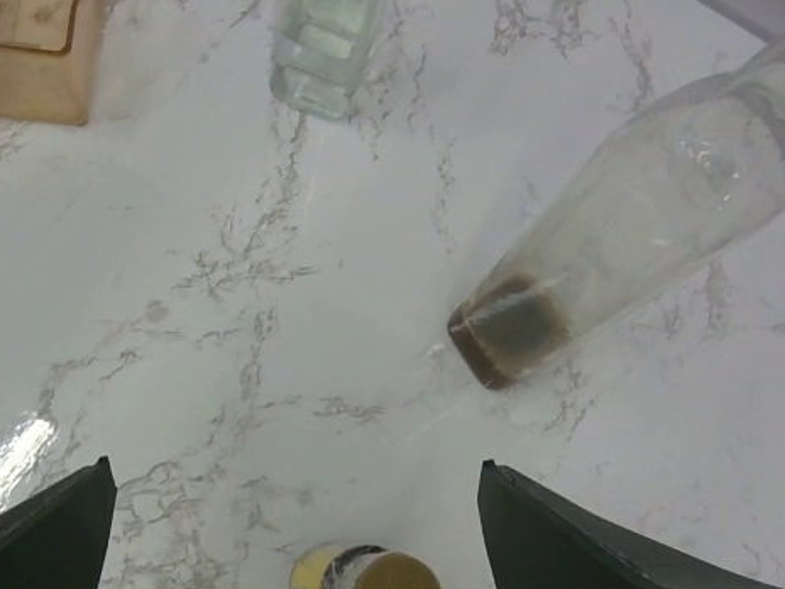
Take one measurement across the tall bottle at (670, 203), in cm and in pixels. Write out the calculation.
Physical size ≈ 5.3 cm
Endpoints: (621, 129), (708, 260)
Size in the image = √((708 - 621)² + (260 - 129)²) = 157 px
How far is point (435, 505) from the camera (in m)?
0.37
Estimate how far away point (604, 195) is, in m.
0.23
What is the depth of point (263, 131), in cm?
41.3
